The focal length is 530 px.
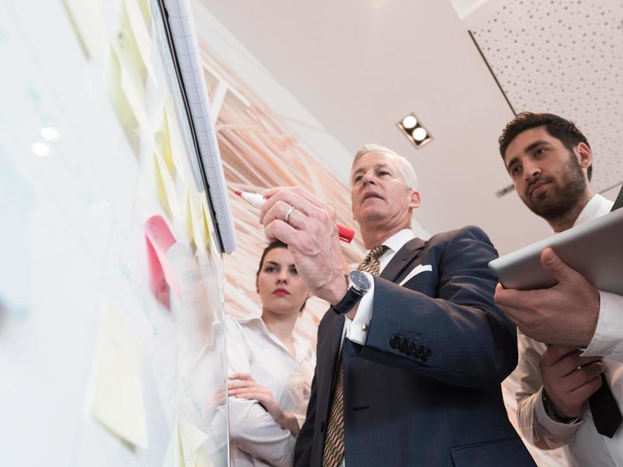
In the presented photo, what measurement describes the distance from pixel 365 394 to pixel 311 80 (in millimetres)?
2209

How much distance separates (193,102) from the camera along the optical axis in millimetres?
746

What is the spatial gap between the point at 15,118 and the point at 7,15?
0.16 ft

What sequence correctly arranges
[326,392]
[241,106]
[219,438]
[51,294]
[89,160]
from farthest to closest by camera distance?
[241,106]
[326,392]
[219,438]
[89,160]
[51,294]

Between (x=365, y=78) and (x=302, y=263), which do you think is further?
(x=365, y=78)

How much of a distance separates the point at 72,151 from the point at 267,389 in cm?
103

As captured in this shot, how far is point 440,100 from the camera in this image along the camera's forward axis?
2.85 m

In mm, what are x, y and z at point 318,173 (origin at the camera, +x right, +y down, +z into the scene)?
(50, -309, 2780)

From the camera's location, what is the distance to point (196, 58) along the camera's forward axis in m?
0.72

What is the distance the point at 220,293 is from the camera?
3.08 feet

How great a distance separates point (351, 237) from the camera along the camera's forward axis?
1120 mm

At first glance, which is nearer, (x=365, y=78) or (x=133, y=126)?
(x=133, y=126)

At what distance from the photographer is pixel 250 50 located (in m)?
2.74

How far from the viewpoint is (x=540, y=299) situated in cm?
86

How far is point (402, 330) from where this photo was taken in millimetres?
800

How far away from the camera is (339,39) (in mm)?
2686

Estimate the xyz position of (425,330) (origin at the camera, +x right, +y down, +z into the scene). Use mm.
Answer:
(182, 153, 812)

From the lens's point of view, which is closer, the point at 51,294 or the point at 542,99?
the point at 51,294

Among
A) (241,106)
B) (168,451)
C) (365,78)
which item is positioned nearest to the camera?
(168,451)

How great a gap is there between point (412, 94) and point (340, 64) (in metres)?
0.41

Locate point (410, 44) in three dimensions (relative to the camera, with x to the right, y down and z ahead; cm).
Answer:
(50, -94, 264)

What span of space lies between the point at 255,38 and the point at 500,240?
7.05 feet

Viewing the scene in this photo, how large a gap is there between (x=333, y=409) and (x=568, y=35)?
2188 mm
